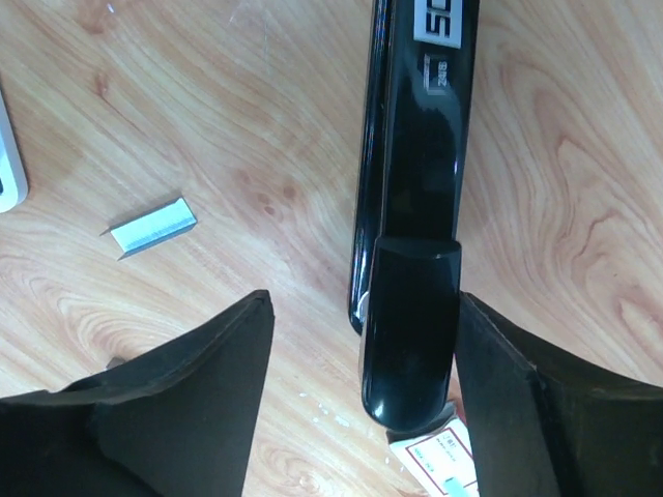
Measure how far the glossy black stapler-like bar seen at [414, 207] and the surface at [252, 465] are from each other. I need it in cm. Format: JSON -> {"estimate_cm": 19.0}
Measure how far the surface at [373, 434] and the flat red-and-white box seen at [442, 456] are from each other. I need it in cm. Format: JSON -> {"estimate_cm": 3.7}
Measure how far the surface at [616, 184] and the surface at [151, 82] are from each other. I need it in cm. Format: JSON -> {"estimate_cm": 18.5}
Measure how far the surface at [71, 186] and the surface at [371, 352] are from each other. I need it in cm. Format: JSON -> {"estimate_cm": 13.9}
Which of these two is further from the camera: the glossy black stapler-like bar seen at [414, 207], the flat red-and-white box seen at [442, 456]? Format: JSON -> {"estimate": "flat red-and-white box"}
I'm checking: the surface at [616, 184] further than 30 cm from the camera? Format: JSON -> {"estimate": false}
